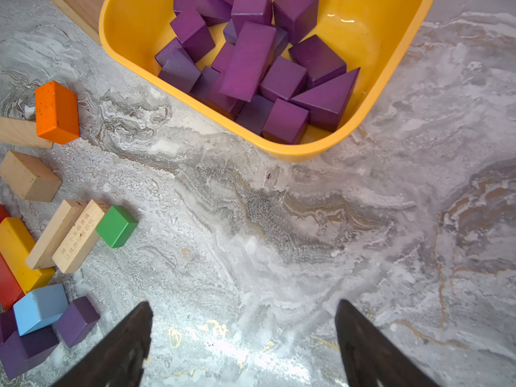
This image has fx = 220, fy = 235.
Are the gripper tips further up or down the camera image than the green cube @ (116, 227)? down
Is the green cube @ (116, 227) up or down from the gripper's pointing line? down
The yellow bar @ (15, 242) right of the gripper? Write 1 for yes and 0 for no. 0
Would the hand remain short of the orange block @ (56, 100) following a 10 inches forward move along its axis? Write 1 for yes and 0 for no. 0
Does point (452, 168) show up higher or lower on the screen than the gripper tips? higher
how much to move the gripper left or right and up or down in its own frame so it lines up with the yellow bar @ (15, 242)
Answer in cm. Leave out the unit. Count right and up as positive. -26.1, -7.5
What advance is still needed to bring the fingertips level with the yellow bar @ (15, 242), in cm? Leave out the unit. 13.4
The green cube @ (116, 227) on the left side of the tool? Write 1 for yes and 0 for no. 1
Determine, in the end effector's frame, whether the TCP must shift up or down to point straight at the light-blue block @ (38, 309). down
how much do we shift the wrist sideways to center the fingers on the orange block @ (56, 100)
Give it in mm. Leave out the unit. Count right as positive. -215
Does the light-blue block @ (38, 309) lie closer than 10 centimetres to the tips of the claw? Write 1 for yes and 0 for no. 0
